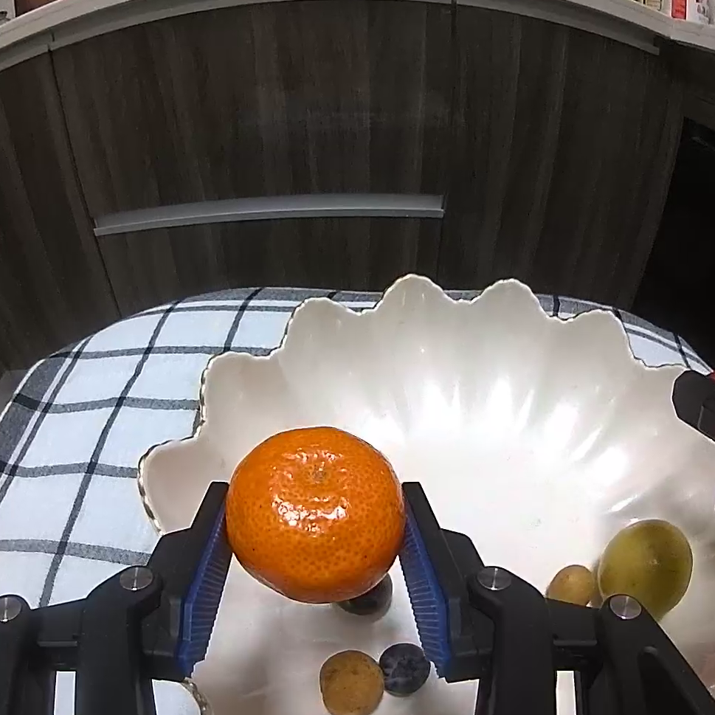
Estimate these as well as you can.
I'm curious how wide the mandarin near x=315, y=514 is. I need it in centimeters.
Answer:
4.1
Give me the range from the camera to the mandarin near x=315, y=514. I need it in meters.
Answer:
0.092
